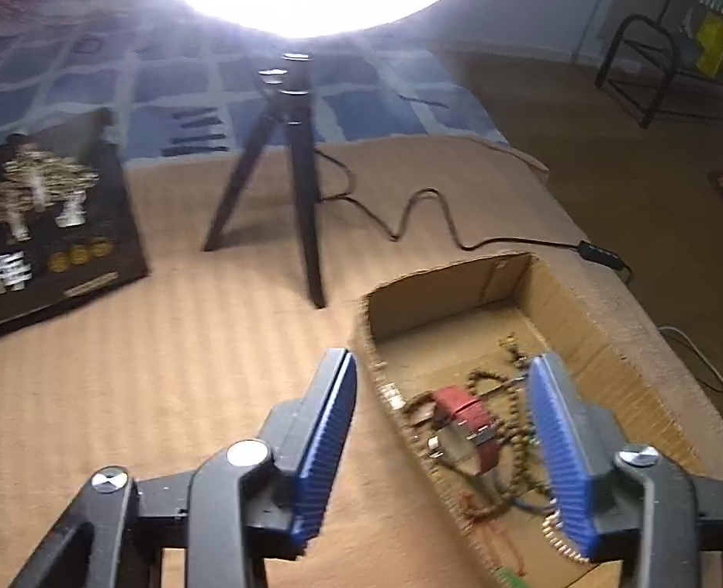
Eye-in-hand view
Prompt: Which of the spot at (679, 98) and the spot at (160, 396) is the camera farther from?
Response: the spot at (679, 98)

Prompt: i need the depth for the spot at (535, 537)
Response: 11.2 inches

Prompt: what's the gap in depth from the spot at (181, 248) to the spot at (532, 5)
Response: 45.8 inches

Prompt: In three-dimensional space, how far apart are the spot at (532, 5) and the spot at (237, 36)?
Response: 55.2 inches

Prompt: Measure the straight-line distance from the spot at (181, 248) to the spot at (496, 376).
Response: 11.8 inches

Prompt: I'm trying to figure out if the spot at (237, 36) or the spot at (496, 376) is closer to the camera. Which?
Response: the spot at (496, 376)

